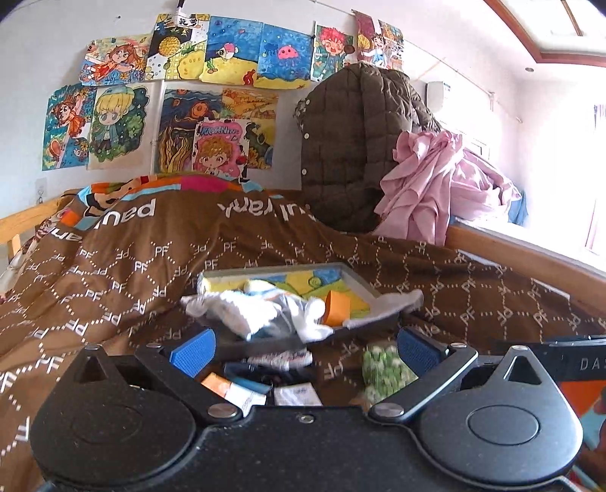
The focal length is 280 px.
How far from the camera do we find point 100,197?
81.8 centimetres

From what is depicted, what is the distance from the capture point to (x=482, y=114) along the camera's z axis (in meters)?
1.802

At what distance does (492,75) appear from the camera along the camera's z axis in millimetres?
1761

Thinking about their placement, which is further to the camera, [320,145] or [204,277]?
[320,145]

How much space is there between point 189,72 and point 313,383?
1.250 metres

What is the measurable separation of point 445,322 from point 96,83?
1.479m

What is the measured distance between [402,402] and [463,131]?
227.3cm

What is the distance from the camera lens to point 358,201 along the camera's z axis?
910mm

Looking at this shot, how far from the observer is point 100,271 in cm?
49.5

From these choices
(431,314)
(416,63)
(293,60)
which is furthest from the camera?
(416,63)

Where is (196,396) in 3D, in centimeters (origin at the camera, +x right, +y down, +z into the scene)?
(-2.9, 3.6, 6.5)

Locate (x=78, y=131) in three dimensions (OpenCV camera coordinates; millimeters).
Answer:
(-966, -550, 811)

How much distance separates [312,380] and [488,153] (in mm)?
2469

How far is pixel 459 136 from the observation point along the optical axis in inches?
29.78

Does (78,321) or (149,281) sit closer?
(78,321)

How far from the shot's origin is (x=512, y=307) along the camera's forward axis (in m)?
0.412

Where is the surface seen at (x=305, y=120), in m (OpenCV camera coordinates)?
(-0.005, -0.544, 1.003)

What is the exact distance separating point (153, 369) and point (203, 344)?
0.147 ft

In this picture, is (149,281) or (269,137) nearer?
(149,281)

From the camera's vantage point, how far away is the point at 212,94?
3.379ft

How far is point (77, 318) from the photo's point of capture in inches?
12.84

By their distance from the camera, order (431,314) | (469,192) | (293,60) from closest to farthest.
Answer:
(431,314)
(469,192)
(293,60)
